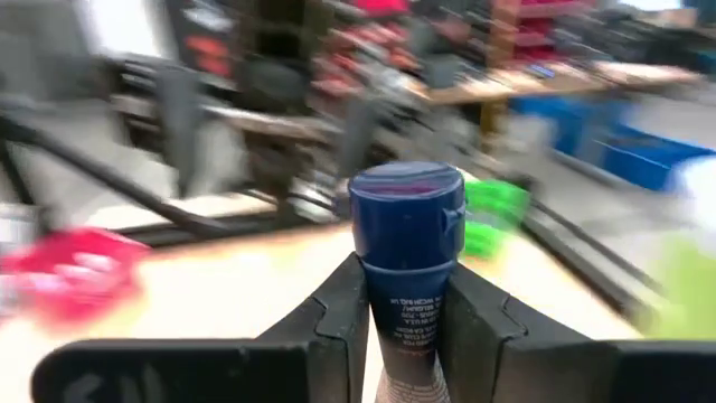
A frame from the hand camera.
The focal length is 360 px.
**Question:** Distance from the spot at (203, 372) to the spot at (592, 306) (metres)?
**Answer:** 0.486 m.

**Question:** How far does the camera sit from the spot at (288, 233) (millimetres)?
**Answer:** 638 mm.

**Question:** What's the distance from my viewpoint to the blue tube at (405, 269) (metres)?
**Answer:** 0.082 m.

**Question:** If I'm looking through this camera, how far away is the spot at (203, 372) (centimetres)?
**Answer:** 3.4 cm.

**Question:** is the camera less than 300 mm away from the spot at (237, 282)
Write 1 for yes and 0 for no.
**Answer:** 0

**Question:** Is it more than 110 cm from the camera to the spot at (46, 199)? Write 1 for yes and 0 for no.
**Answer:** 0

